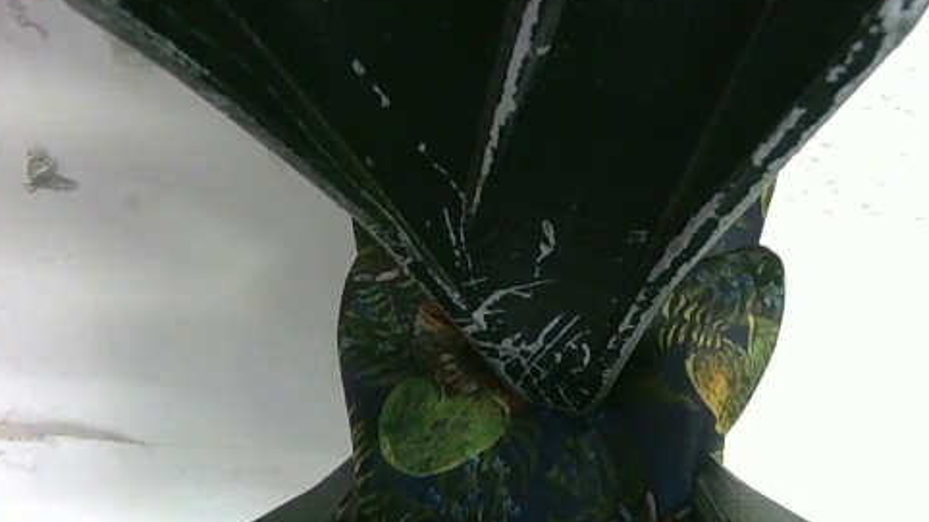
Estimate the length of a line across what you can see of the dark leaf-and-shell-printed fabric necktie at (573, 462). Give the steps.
Real size ≈ 5.6 cm
Edge pixels: (356, 478), (719, 452)
Size in pixels = sqrt((719 - 356)^2 + (478 - 452)^2) = 364 px
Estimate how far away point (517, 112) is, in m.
0.075
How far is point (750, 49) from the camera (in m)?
0.067
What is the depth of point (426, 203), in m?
0.085
